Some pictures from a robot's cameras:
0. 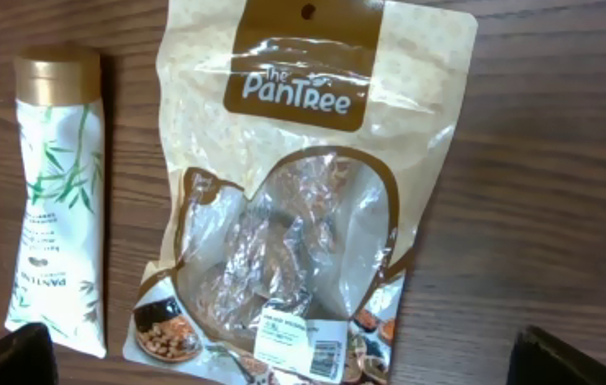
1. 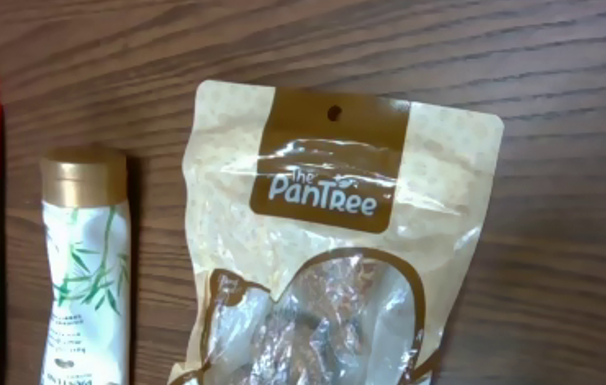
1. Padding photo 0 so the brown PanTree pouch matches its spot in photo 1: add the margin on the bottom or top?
Top.
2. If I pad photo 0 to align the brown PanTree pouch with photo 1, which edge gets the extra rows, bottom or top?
Top.
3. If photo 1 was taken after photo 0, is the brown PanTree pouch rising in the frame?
No.
